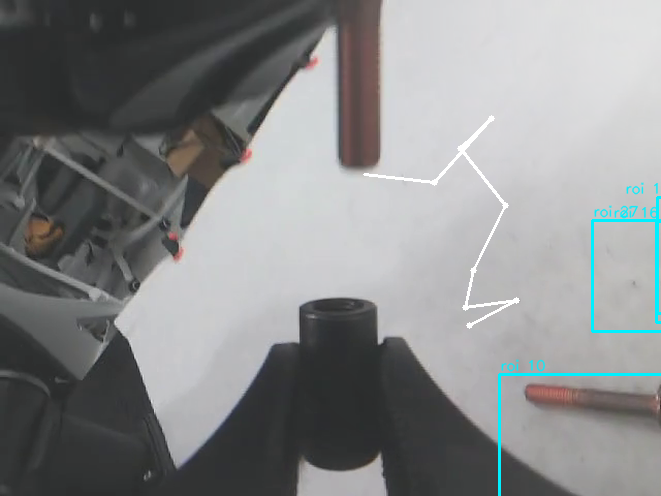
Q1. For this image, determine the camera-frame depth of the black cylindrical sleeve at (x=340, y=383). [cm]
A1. 10.6

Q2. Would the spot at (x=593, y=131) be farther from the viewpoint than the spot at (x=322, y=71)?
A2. no

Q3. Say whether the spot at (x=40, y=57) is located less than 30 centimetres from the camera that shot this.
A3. yes

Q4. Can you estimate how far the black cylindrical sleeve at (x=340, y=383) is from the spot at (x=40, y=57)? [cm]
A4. 10.6

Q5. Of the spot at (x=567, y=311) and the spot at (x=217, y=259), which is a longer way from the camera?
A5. spot at (x=217, y=259)

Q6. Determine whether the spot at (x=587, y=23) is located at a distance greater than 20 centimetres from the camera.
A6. yes

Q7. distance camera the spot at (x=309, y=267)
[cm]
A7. 43.5

